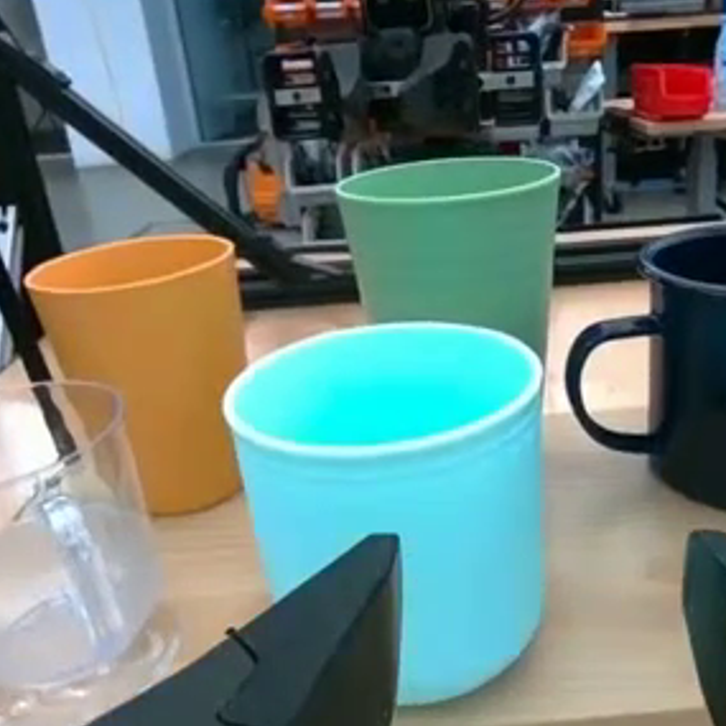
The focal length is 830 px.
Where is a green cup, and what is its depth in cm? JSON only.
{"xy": [449, 217], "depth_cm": 27.8}
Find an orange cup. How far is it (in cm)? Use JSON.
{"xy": [133, 296], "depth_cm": 29.4}
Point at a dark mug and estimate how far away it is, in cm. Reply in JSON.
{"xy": [717, 266], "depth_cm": 35.3}
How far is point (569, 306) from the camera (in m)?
0.684
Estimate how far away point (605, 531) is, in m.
0.309
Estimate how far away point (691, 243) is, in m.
0.347
